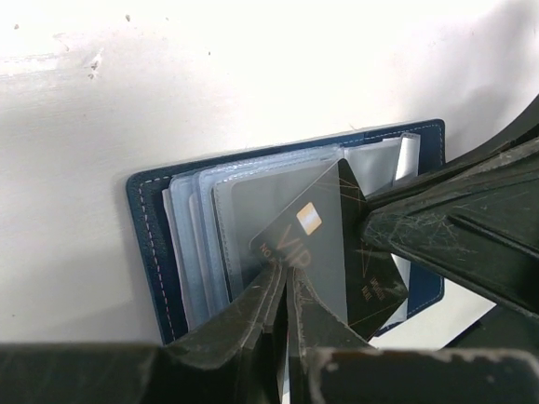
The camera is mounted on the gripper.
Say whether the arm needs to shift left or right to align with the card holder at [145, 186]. Left
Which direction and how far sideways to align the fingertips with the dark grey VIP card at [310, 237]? 0.9 centimeters to the right
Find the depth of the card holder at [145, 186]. 12.7 centimeters
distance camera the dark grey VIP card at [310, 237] 15.9 centimeters
